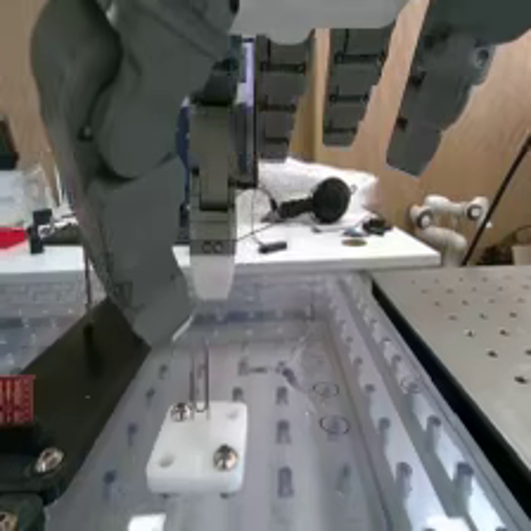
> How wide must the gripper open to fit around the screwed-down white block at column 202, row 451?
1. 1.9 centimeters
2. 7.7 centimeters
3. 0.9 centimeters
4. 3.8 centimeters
4. 3.8 centimeters
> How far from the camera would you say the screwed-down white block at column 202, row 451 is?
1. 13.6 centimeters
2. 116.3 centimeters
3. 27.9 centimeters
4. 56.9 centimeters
1. 13.6 centimeters
